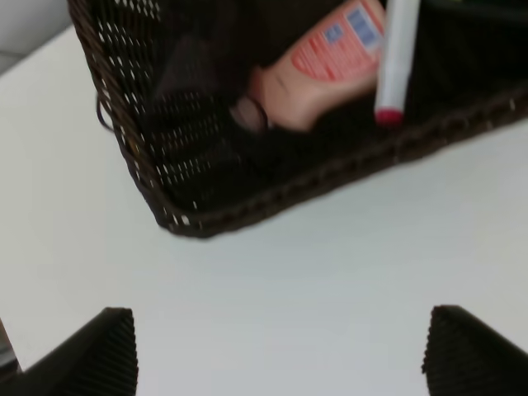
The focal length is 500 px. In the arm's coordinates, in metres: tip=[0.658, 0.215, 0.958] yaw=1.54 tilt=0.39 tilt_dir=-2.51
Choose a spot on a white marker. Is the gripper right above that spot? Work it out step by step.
White marker: pixel (398, 54)
Spot straight below the gripper: (353, 210)
Error right in the image ≈ 0.027 m
Error up in the image ≈ 0.092 m
Image right, in the arm's axes = (cos(yaw), sin(yaw)) = (cos(1.54), sin(1.54)) = (0.031, 1.000)
Image up, in the arm's axes = (-sin(yaw), cos(yaw)) = (-1.000, 0.031)
Move = error right · image right + error up · image up = 0.027 · (0.031, 1.000) + 0.092 · (-1.000, 0.031) = (-0.091, 0.030) m
Goal = tip + move = (0.658, 0.215) + (-0.091, 0.030) = (0.567, 0.245) m
Length of the move = √((-0.091)² + 0.030²) = 0.096 m
Lined up (within 0.02 m)? 0.096 ≥ 0.02, so no
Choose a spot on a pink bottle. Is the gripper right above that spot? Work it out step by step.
Pink bottle: pixel (325, 64)
Spot straight below the gripper: (353, 210)
Error right in the image ≈ -0.014 m
Error up in the image ≈ 0.092 m
Image right, in the arm's axes = (cos(yaw), sin(yaw)) = (cos(1.54), sin(1.54)) = (0.031, 1.000)
Image up, in the arm's axes = (-sin(yaw), cos(yaw)) = (-1.000, 0.031)
Move = error right · image right + error up · image up = -0.014 · (0.031, 1.000) + 0.092 · (-1.000, 0.031) = (-0.092, -0.011) m
Goal = tip + move = (0.658, 0.215) + (-0.092, -0.011) = (0.566, 0.204) m
Length of the move = √((-0.092)² + (-0.011)²) = 0.093 m
Lined up (within 0.02 m)? 0.093 ≥ 0.02, so no
